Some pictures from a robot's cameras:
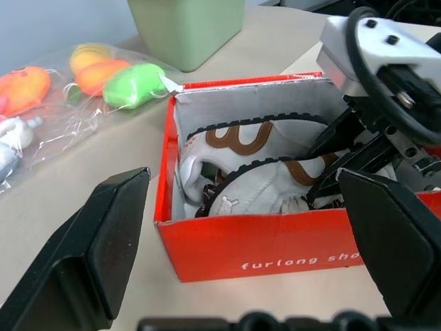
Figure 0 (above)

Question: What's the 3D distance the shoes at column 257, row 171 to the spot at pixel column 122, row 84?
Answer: Roughly 0.257 m.

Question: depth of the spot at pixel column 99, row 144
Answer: Roughly 0.351 m.

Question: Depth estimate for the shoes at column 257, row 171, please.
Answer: Roughly 0.213 m.

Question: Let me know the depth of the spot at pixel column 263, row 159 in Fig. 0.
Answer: Roughly 0.240 m.

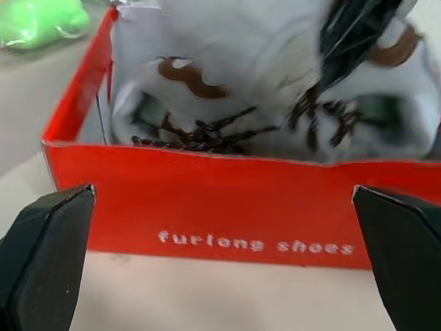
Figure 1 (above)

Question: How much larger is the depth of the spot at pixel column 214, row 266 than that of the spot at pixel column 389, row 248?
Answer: Roughly 0.124 m.

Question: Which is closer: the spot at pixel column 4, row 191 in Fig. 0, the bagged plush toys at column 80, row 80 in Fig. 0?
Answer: The spot at pixel column 4, row 191 in Fig. 0.

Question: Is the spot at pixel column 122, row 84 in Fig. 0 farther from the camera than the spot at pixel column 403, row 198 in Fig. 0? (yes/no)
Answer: Yes.

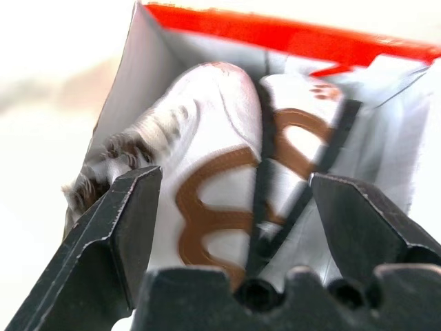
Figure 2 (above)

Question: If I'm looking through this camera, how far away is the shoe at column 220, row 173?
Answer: Roughly 0.119 m.

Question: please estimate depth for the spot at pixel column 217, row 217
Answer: Roughly 0.118 m.

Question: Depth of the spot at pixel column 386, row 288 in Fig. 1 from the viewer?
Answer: Roughly 0.090 m.

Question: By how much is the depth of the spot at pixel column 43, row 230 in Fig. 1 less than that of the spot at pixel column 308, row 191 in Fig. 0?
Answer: 0.141 m.

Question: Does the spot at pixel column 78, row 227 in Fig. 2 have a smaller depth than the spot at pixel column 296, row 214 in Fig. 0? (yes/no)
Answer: Yes.

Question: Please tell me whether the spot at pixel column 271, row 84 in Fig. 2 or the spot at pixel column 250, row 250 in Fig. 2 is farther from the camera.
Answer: The spot at pixel column 271, row 84 in Fig. 2.

